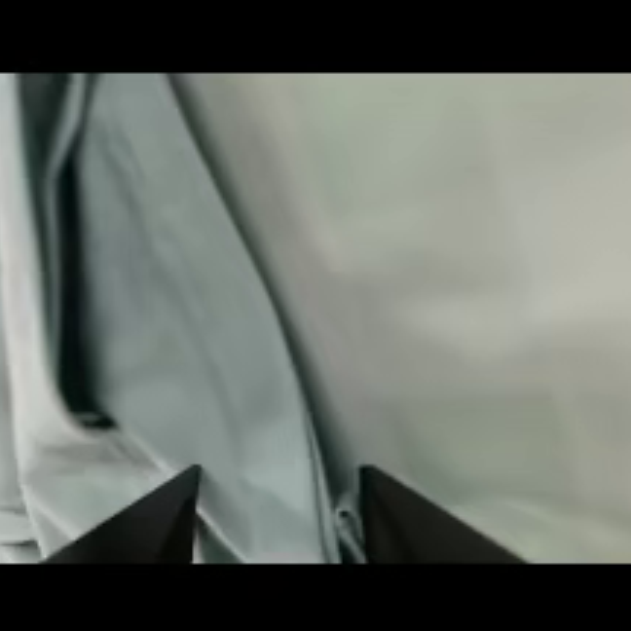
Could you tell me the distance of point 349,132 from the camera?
0.465 feet

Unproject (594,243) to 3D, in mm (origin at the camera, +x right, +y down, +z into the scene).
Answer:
(49, -12, 121)

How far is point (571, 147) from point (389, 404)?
0.228 feet

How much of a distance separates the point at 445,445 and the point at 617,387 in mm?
41

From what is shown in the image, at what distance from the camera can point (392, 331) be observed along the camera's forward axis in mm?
152

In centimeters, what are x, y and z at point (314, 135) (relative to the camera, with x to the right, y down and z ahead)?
(0.0, -3.9, 14.7)

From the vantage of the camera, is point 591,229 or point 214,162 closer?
point 591,229

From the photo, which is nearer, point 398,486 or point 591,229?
point 591,229

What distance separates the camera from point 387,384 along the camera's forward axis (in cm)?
15.8

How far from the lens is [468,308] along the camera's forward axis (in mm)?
140

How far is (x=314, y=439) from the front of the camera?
0.590 feet

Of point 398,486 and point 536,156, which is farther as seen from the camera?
point 398,486

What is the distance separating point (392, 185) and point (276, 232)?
0.113ft

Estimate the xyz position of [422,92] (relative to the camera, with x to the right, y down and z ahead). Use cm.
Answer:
(2.0, -4.2, 13.0)

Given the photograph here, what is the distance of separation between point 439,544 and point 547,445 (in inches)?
1.20

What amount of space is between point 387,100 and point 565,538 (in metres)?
0.098

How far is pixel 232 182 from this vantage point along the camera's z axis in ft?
0.542

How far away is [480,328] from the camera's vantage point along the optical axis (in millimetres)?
139

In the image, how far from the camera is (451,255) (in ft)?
0.452

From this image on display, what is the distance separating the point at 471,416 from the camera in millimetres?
148

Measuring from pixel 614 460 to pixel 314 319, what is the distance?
0.072 meters
